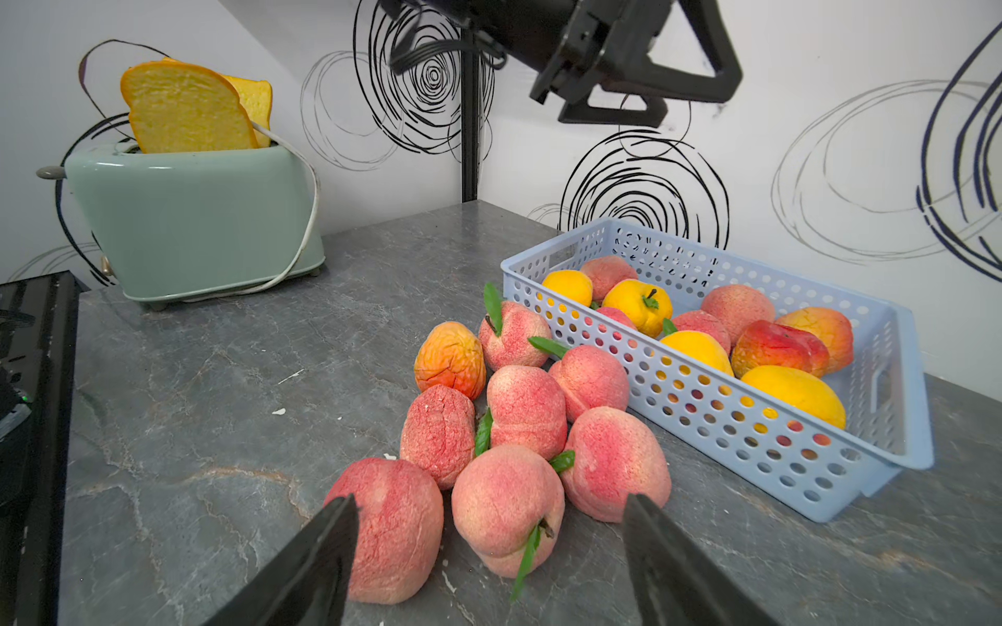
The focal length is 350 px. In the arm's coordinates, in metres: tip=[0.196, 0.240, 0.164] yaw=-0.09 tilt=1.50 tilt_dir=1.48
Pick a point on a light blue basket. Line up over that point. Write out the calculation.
Light blue basket: pixel (889, 433)
Where the gripper would land: below the image
Gap right in the image ≈ 0.279 m
Gap up in the image ≈ 0.118 m
Image right, in the arm's axes = (cos(yaw), sin(yaw)) = (cos(-0.09), sin(-0.09)) = (0.996, -0.090)
Image up, in the arm's axes = (-sin(yaw), cos(yaw)) = (0.090, 0.996)
Move = gap right * image right + gap up * image up = 0.279 * (0.996, -0.090) + 0.118 * (0.090, 0.996) = (0.289, 0.092) m
Target = tip + move = (0.196, 0.240) + (0.289, 0.092) = (0.485, 0.332) m
Length of the move = sqrt(0.289^2 + 0.092^2) = 0.303 m
Already lined up (within 0.02 m)? 0.303 >= 0.02, so no
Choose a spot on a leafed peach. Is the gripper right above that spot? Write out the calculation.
Leafed peach: pixel (504, 504)
Where the gripper would land: below the image
Gap right in the image ≈ 0.008 m
Gap up in the image ≈ 0.060 m
Image right, in the arm's axes = (cos(yaw), sin(yaw)) = (cos(-0.09), sin(-0.09)) = (0.996, -0.090)
Image up, in the arm's axes = (-sin(yaw), cos(yaw)) = (0.090, 0.996)
Move = gap right * image right + gap up * image up = 0.008 * (0.996, -0.090) + 0.060 * (0.090, 0.996) = (0.013, 0.059) m
Target = tip + move = (0.196, 0.240) + (0.013, 0.059) = (0.209, 0.299) m
Length of the move = sqrt(0.013^2 + 0.059^2) = 0.060 m
Lined up (within 0.02 m)? 0.060 >= 0.02, so no
